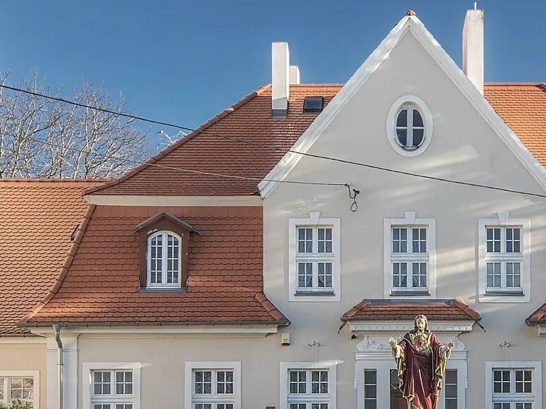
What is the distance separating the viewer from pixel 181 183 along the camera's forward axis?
2767 cm

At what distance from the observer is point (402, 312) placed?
2533 cm

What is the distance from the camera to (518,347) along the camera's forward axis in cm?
2554

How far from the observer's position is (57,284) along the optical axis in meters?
26.9

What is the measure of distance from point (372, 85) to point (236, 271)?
4.83 metres

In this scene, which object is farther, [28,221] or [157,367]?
[28,221]

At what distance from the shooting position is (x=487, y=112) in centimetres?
2602

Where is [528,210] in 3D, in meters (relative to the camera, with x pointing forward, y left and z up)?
(26.03, -5.36, -0.13)

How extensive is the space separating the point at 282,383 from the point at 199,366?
1.73 m

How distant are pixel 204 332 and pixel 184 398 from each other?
1410 millimetres

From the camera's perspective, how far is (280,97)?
97.5ft

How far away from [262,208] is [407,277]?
348 cm

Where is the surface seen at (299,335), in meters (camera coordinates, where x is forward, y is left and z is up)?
(25.99, -0.56, -2.71)

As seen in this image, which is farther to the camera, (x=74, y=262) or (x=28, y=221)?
(x=28, y=221)

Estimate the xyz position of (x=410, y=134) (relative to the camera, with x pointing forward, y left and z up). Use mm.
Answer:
(26291, -2895, 1479)

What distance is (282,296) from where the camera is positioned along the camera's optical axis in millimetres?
26238

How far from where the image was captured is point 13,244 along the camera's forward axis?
104ft

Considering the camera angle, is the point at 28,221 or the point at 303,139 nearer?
the point at 303,139

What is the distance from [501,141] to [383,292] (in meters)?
4.03

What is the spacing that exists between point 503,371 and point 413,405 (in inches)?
302

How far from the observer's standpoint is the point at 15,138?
152 feet
